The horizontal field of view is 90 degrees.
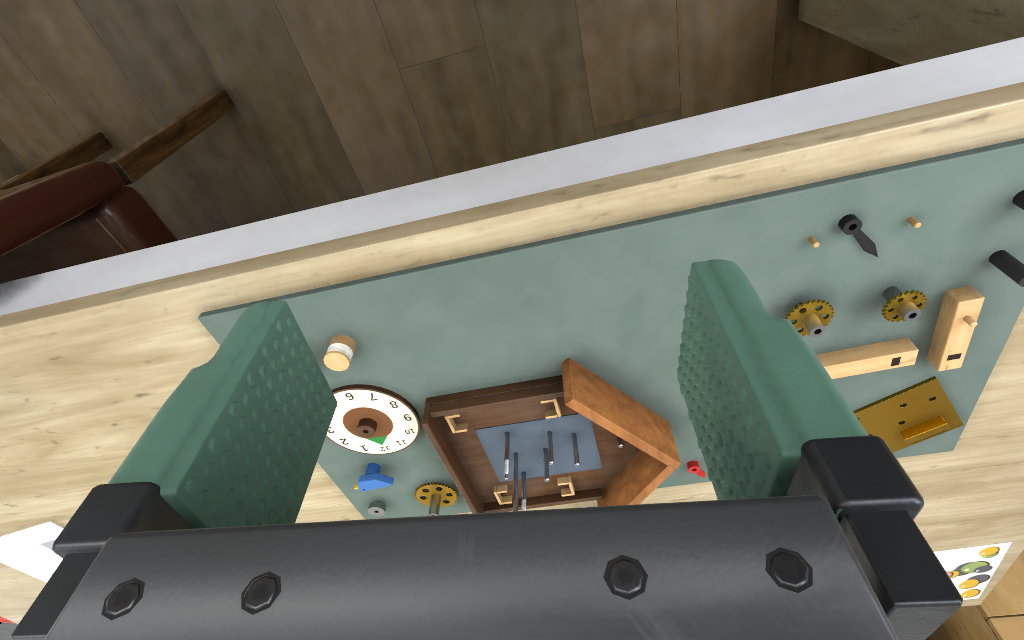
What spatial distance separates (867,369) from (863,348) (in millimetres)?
22

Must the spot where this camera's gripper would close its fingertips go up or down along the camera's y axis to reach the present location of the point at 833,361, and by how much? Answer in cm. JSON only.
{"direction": "down", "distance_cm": 3.8}

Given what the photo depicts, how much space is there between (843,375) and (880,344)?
0.047m

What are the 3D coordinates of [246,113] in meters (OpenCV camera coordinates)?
(-0.590, -0.459, 1.136)

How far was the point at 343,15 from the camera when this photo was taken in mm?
1013

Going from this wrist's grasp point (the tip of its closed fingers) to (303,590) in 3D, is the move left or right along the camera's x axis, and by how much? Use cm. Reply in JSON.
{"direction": "left", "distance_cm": 2.0}

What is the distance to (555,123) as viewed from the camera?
3.752ft

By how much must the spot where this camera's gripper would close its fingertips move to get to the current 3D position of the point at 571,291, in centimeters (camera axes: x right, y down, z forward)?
(6.2, -3.3, 36.1)

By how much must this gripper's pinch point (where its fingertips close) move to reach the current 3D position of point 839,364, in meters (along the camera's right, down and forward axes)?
(0.340, 0.040, 0.393)

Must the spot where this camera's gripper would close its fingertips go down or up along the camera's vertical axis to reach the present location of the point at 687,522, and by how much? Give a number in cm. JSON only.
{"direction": "down", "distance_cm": 1.9}

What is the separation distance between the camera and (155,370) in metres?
0.581

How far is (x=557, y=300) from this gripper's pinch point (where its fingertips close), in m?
0.372

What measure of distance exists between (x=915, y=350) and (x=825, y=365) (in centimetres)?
8.3

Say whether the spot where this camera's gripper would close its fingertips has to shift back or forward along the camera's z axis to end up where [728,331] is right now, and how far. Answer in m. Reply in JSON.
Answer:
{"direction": "back", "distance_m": 0.035}

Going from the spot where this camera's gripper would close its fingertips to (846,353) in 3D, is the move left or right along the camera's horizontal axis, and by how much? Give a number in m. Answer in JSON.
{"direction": "right", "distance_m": 0.352}

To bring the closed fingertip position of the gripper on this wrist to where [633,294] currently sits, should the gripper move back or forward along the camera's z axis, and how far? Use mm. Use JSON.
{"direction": "forward", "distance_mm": 362}

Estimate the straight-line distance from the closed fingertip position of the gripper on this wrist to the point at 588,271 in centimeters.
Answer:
35.8

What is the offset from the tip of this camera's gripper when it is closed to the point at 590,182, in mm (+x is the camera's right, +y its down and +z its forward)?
(75, -128, 327)

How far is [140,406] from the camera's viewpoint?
0.622 m

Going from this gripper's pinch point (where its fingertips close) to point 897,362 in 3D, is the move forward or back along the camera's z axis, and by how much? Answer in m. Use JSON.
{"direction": "forward", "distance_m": 0.389}
